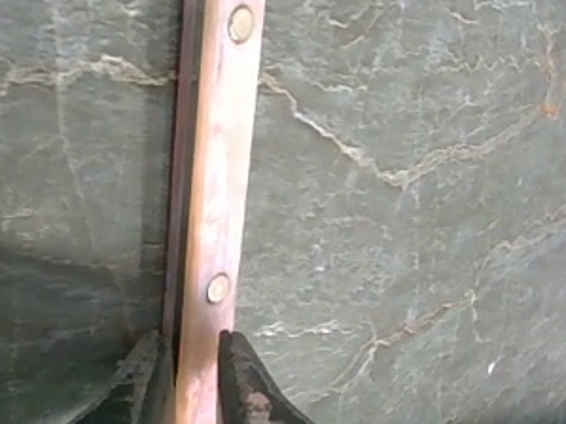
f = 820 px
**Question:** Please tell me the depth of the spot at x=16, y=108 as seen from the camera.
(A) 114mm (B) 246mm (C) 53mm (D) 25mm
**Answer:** A

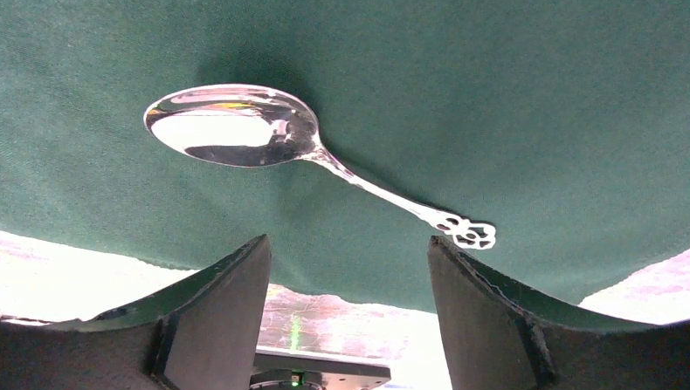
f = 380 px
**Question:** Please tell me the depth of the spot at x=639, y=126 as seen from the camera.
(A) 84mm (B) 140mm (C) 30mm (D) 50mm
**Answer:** B

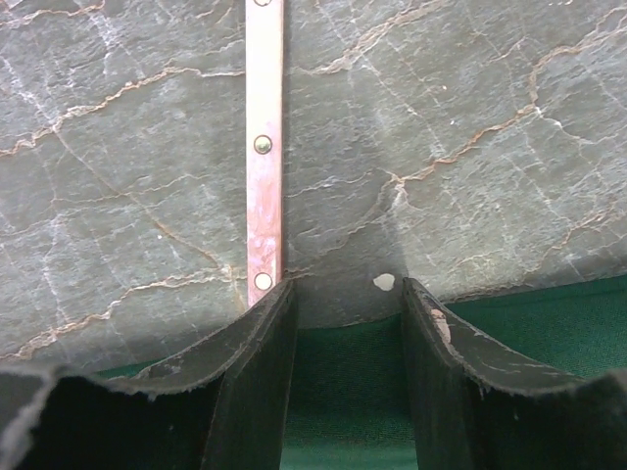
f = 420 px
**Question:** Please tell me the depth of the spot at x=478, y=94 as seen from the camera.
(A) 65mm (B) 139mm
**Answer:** B

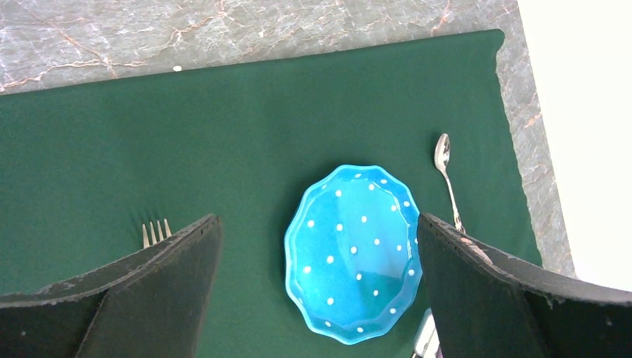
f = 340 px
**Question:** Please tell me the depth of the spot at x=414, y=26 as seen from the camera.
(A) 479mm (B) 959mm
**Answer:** A

